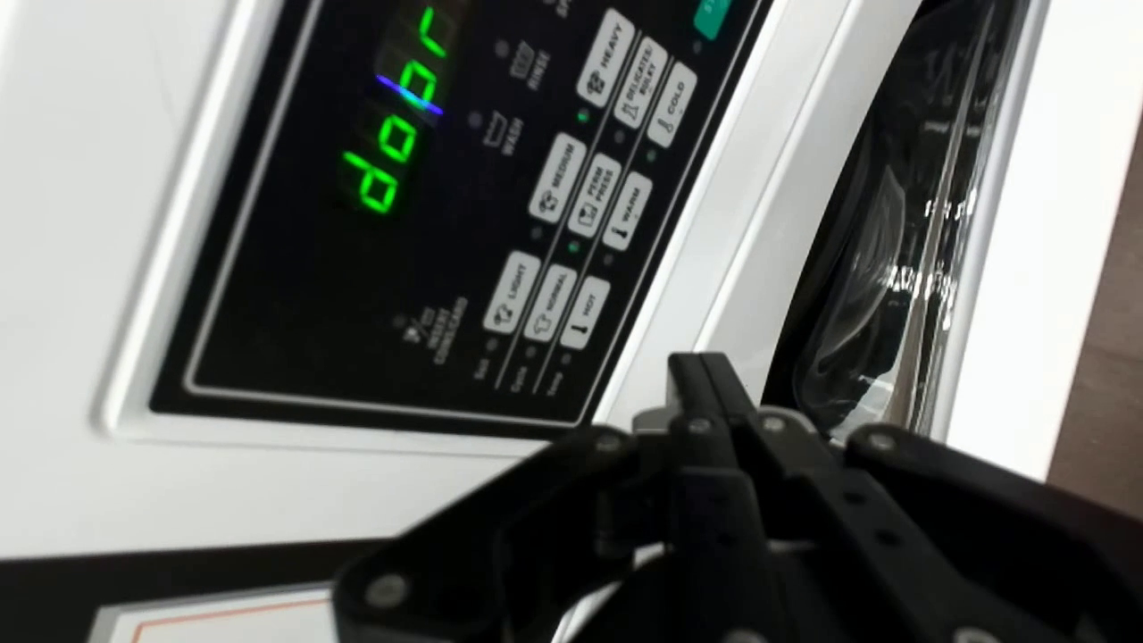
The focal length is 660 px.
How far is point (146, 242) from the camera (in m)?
0.127
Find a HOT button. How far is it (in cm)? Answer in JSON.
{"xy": [585, 313], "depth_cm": 20.9}
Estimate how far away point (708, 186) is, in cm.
22.4
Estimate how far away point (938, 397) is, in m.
0.298
